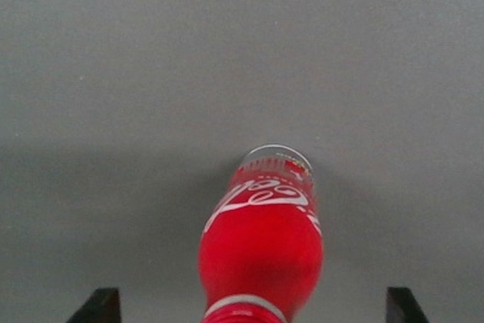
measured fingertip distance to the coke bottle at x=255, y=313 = 3 centimetres
